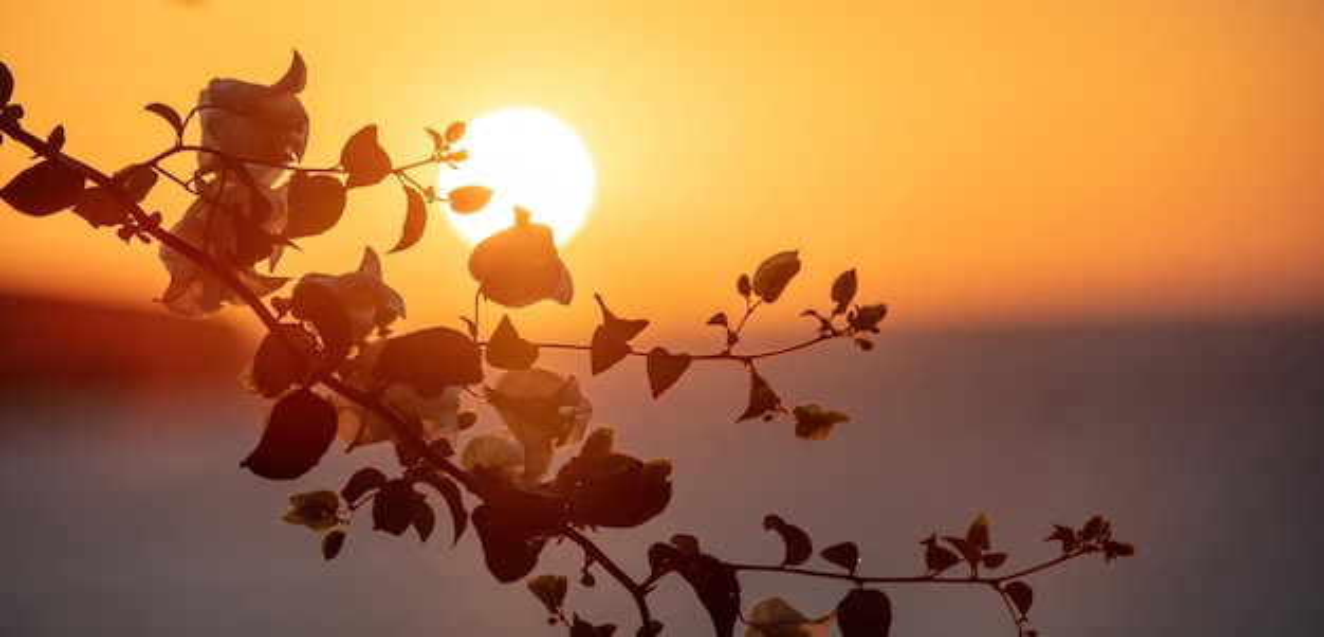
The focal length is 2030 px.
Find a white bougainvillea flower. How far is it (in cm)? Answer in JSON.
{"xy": [223, 246], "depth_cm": 57.0}
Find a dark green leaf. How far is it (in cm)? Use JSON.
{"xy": [430, 360], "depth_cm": 54.0}
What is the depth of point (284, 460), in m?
0.52
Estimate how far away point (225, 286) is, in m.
0.57
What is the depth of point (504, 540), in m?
0.54
